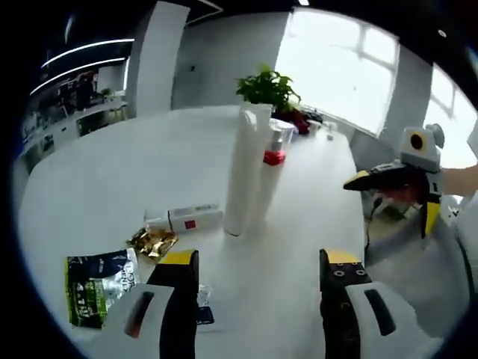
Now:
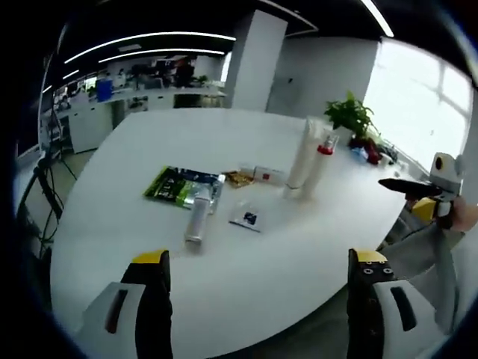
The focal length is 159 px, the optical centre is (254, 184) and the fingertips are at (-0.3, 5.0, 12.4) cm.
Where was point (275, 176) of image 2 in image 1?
[203, 218]
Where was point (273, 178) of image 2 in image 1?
[202, 222]
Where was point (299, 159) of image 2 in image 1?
[238, 182]
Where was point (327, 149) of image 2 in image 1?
[278, 155]
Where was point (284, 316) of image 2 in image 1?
out of view
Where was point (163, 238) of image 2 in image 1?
out of view
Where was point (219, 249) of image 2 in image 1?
out of view
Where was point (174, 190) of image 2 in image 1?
[90, 303]
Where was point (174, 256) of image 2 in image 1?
out of view
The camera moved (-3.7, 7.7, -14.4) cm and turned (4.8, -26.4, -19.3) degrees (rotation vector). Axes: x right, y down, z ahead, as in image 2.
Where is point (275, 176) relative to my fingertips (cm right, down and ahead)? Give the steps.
Same point in image 1: (203, 218)
Lens distortion: small
Corrected for the turn = (203, 218) rotated by (-4.8, 26.4, 19.3) degrees = (266, 224)
Disparity in y = 224 - 176 = 48 px
Pixels from centre = 224 - 184 = 40 px
Depth = (focal length * move down - pixels from centre * move ahead) / disparity = (159 * 7.7 - 40 * (-14.4)) / 48 = (1224.3 - (-576)) / 48 = 1800.3 / 48 = 37.5 cm
Right of the camera: about 4.9 cm
Down from the camera: about -1.7 cm
From the fingertips = (right, down, depth) - fingertips = (4.9, -1.7, 37.5) - (-0.3, 5.0, 12.4) = (5.2, -6.7, 25.1) cm
If I closed now, would that point be between the fingertips? no
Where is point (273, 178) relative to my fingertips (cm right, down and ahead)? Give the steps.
Same point in image 1: (202, 222)
Lens distortion: small
Corrected for the turn = (202, 222) rotated by (-4.8, 26.4, 19.3) degrees = (264, 227)
Disparity in y = 227 - 178 = 49 px
Pixels from centre = 227 - 184 = 43 px
Depth = (focal length * move down - pixels from centre * move ahead) / disparity = (159 * 7.7 - 43 * (-14.4)) / 49 = (1224.3 - (-619.2)) / 49 = 1843.5 / 49 = 37.6 cm
Right of the camera = (x - centre x) * depth / focal length = (273 - 254) * 37.6 / 159 = 4.5 cm
Down from the camera = (y - centre y) * depth / focal length = (178 - 184) * 37.6 / 159 = -1.4 cm
From the fingertips = (right, down, depth) - fingertips = (4.5, -1.4, 37.6) - (-0.3, 5.0, 12.4) = (4.8, -6.4, 25.2) cm
If I closed now, would that point be between the fingertips? no
